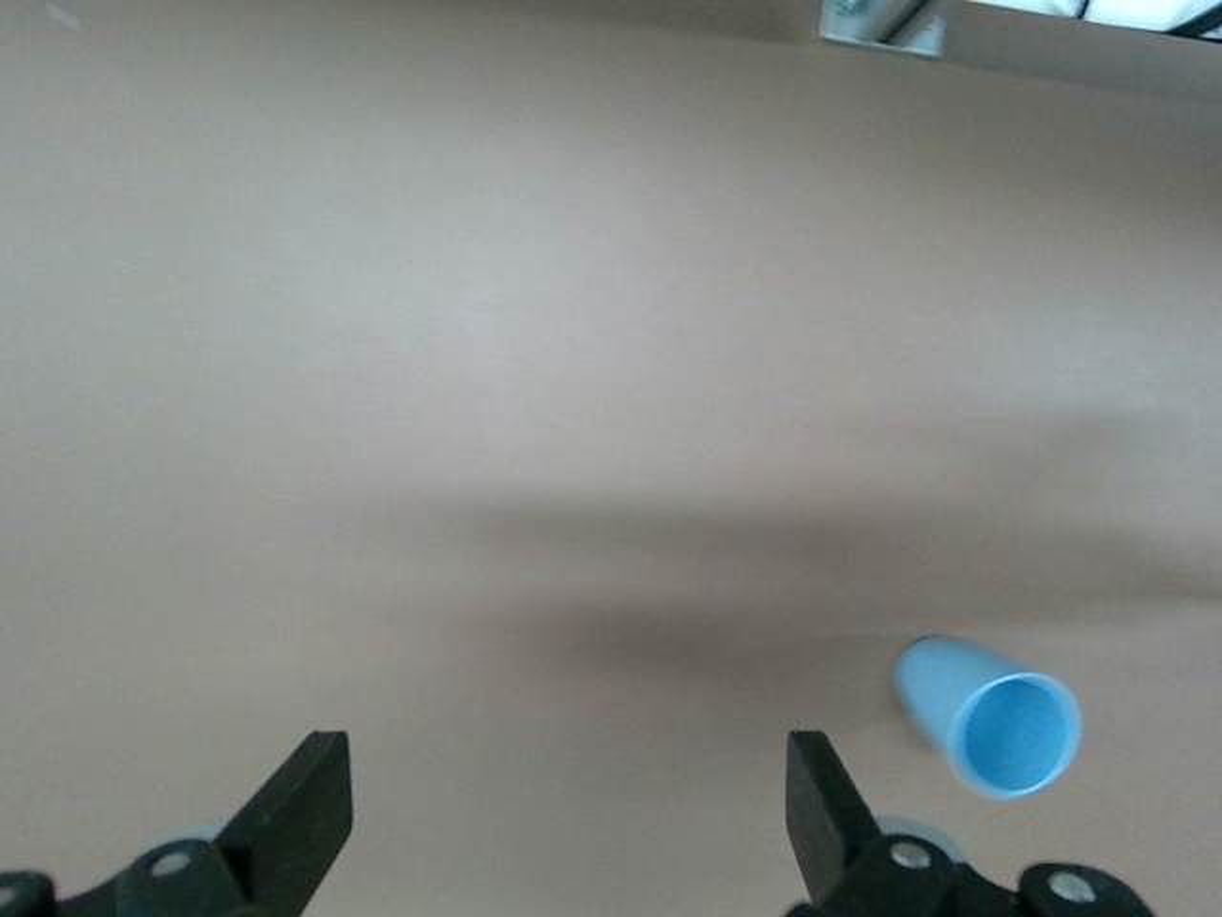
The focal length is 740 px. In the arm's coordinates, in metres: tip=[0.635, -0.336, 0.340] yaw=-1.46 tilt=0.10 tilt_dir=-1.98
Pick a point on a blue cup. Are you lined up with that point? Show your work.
Blue cup: at (1020, 744)
Where the gripper would land: (556, 485)
Error right in the picture ≈ 0.299 m
Error up in the picture ≈ -0.167 m
Picture right, in the arm's axes = (cos(yaw), sin(yaw)) = (cos(-1.46), sin(-1.46)) = (0.111, -0.994)
Picture up, in the arm's axes = (-sin(yaw), cos(yaw)) = (0.994, 0.111)
Move = error right × picture right + error up × picture up = 0.299 × (0.111, -0.994) + (-0.167) × (0.994, 0.111) = (-0.133, -0.316) m
Goal = tip + move = (0.635, -0.336) + (-0.133, -0.316) = (0.502, -0.652) m
Distance to move = √((-0.133)² + (-0.316)²) = 0.343 m
Lined up (within 0.02 m)? 0.343 ≥ 0.02, so no
